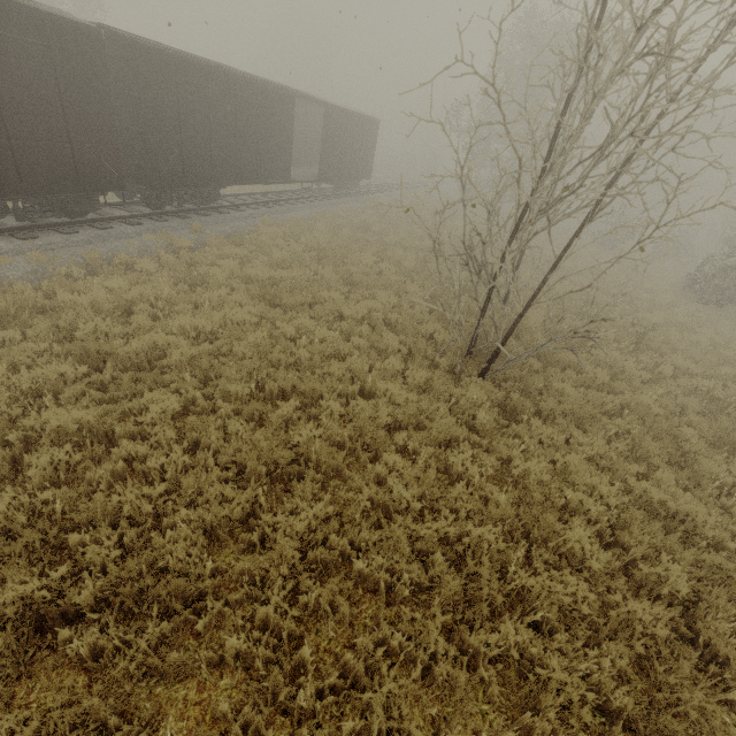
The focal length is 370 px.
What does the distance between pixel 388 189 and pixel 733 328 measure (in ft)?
85.4

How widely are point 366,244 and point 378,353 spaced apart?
945 centimetres

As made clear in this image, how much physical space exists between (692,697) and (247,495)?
202 inches

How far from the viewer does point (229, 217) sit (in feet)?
49.9

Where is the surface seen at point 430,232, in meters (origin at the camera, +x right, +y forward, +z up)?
(1.31, 7.67, 2.82)

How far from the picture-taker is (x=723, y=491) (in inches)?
267

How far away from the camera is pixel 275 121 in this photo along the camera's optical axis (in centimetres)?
1574

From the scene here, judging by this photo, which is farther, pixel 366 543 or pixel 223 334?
pixel 223 334

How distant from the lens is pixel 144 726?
300 cm

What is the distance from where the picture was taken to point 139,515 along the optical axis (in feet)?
14.9

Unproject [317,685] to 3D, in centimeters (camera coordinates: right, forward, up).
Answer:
(-45, 334, -289)

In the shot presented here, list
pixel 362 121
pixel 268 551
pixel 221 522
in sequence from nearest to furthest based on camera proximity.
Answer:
pixel 268 551 → pixel 221 522 → pixel 362 121

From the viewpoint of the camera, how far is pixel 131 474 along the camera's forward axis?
5105 mm

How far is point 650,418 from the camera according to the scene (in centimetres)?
752

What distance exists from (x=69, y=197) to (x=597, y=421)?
14735 millimetres

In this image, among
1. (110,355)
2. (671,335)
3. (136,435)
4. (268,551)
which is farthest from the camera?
(671,335)

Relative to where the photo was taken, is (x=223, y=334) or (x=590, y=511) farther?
(x=223, y=334)

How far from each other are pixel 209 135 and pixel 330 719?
15858mm

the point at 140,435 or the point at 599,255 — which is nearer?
the point at 140,435

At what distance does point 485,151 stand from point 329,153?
50.3 feet

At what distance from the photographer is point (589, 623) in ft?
14.6

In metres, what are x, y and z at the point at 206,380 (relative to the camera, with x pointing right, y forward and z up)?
(-3.08, 7.00, -0.23)

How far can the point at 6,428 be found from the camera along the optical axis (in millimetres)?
5012
